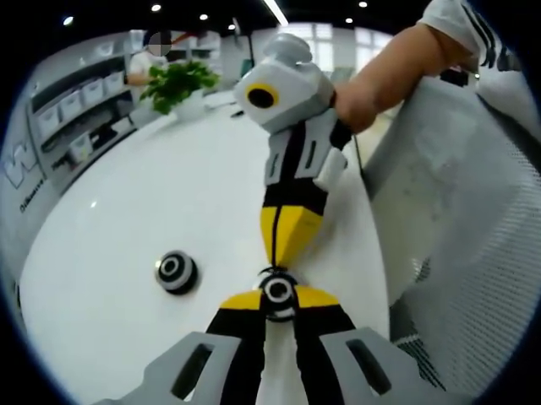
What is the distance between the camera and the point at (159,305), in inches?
It's 5.0 in away.

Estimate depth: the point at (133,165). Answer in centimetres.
38.7 cm or so.

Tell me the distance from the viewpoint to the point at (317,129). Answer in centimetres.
About 13.3 cm.

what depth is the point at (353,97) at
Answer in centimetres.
The point at (353,97) sits about 14.4 cm away.

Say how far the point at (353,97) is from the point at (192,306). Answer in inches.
Best guess: 9.9 in.

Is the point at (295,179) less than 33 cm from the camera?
yes

